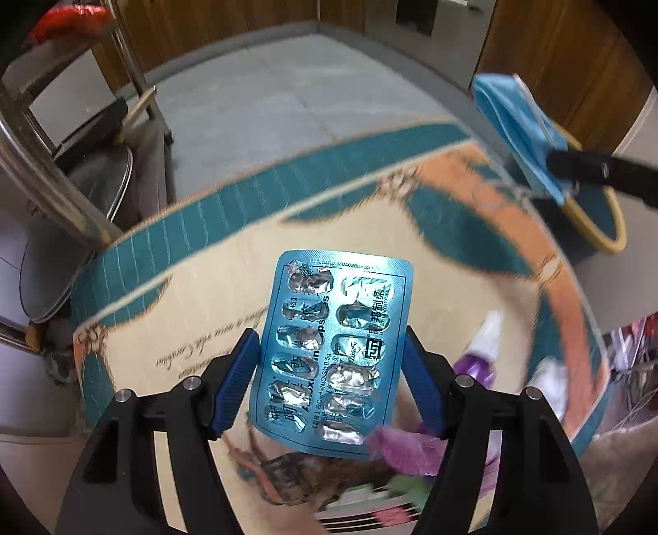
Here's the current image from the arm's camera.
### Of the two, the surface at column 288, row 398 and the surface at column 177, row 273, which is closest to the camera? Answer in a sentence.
Between the surface at column 288, row 398 and the surface at column 177, row 273, the one closer to the camera is the surface at column 288, row 398.

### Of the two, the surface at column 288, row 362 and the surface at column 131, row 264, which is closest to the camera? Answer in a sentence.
Between the surface at column 288, row 362 and the surface at column 131, row 264, the one closer to the camera is the surface at column 288, row 362.

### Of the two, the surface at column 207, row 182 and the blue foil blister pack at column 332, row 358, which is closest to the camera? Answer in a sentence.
Between the surface at column 207, row 182 and the blue foil blister pack at column 332, row 358, the one closer to the camera is the blue foil blister pack at column 332, row 358.

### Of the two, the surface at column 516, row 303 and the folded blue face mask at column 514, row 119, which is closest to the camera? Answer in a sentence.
Between the surface at column 516, row 303 and the folded blue face mask at column 514, row 119, the one closer to the camera is the folded blue face mask at column 514, row 119.

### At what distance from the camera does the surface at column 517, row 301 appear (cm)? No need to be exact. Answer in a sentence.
The distance from the camera to the surface at column 517, row 301 is 17 centimeters.

